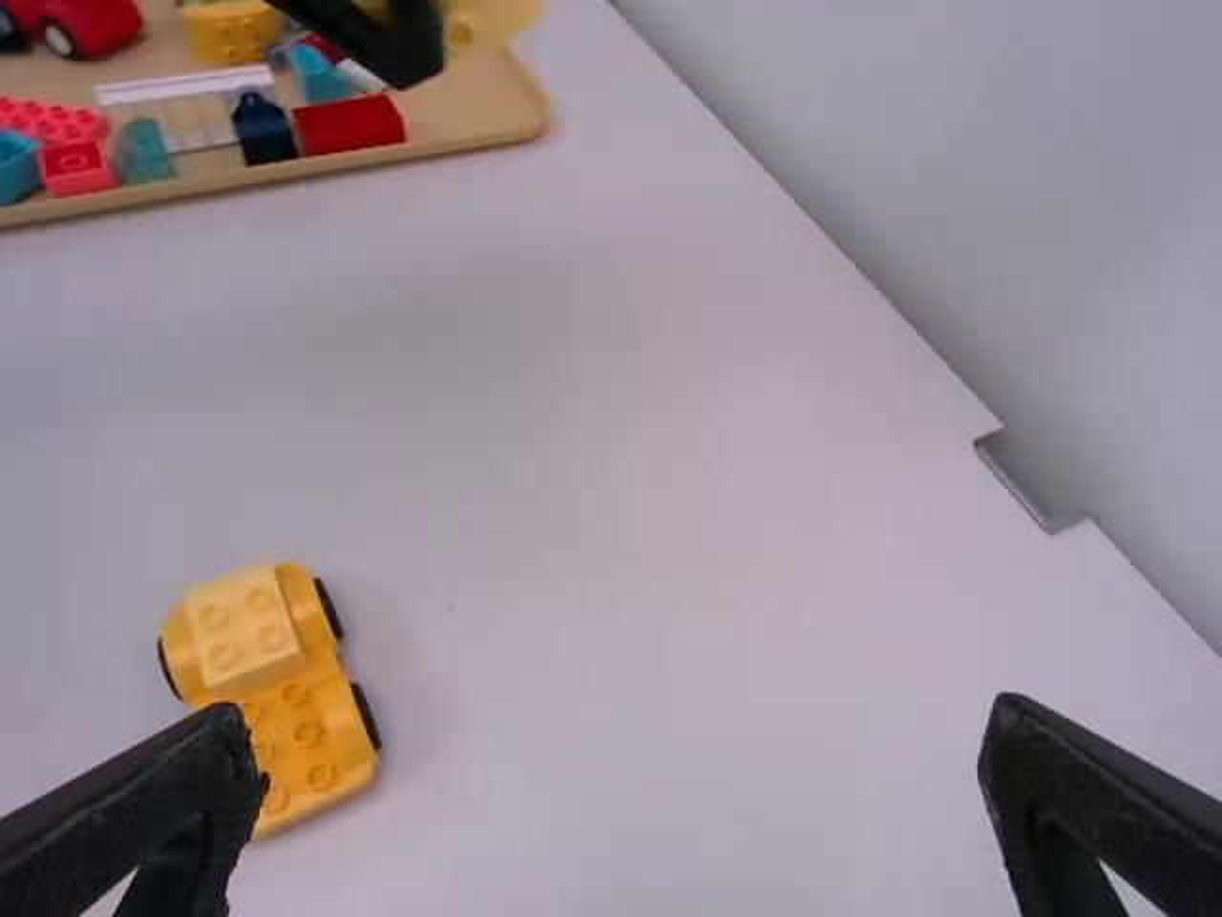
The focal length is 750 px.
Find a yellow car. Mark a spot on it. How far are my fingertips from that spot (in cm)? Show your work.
Where the fingertips would meet: at (618, 742), depth ≈ 9.5 cm
Yellow car: at (277, 698), depth ≈ 26.7 cm
Ahead = object depth - fingertip depth = 26.7 - 9.5 = 17.2 cm
Right of the fingertips ≈ -12.1 cm
Down from the fingertips ≈ 4.8 cm
Straight-line distance = √(ahead² + right² + down²) = √(17.2² + (-12.1)² + 4.8²) = 21.6 cm
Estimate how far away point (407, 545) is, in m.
0.333
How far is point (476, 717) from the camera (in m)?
0.294
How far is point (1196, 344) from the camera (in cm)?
34.5
